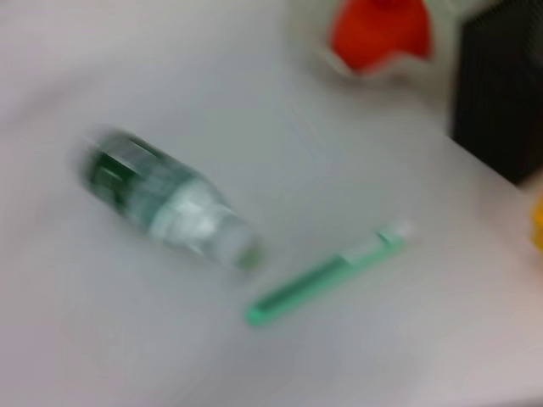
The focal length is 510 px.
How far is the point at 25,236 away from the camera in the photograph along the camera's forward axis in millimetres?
434

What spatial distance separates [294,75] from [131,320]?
0.26 meters

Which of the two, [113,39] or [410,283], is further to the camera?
[113,39]

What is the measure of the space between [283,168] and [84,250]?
17.1cm

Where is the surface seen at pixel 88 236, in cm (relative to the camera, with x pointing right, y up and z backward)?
(-15.2, -2.5, -41.8)

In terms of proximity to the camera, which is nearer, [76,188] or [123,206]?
[123,206]

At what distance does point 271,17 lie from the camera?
0.54 metres

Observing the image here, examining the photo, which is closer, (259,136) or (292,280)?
(292,280)

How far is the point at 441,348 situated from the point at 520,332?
4.6 centimetres

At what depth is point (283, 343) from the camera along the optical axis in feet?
1.07

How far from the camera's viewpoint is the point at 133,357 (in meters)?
0.35

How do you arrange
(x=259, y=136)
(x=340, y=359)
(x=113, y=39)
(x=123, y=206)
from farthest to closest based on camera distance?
(x=113, y=39)
(x=259, y=136)
(x=123, y=206)
(x=340, y=359)

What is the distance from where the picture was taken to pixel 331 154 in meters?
0.41

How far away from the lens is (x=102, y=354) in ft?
1.16

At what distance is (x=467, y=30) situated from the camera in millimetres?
307

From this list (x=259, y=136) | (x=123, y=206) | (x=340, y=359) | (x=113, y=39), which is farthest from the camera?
(x=113, y=39)

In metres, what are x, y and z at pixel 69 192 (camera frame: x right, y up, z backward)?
(-0.182, 0.010, -0.452)

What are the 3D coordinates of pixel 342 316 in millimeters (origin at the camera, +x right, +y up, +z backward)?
(42, -72, -330)

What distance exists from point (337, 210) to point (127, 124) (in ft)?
0.76

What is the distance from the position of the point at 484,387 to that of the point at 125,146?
0.929ft

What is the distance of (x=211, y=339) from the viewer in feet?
1.12

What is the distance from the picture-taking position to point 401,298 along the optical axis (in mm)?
328

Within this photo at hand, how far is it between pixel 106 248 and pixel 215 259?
9.7 centimetres
